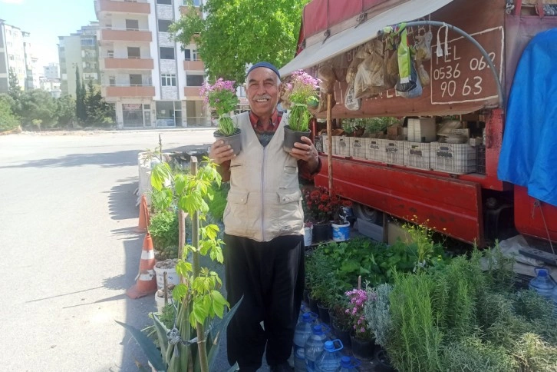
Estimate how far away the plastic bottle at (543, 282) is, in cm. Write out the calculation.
Opposite edges: (544, 268), (544, 296)
Actual size ≈ 21.4 cm
Size in the image = 296 − 268 = 28 px
Focal length ≈ 420 px
Depth = focal length × actual size / size in the image = 420 × 21.4 / 28 = 321.0 cm
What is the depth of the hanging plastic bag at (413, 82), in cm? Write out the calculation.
Opposite edges: (412, 61), (412, 98)
Actual size ≈ 38.2 cm
Size in the image = 98 − 61 = 37 px
Depth = focal length × actual size / size in the image = 420 × 38.2 / 37 = 433.6 cm
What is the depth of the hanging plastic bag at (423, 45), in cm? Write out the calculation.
Opposite edges: (424, 32), (423, 61)
Actual size ≈ 30.3 cm
Size in the image = √((424 − 423)² + (61 − 32)²) = 29 px
Depth = focal length × actual size / size in the image = 420 × 30.3 / 29 = 438.8 cm
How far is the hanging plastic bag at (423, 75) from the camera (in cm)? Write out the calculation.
Opposite edges: (418, 60), (427, 85)
Actual size ≈ 29.2 cm
Size in the image = √((427 − 418)² + (85 − 60)²) = 27 px
Depth = focal length × actual size / size in the image = 420 × 29.2 / 27 = 454.2 cm
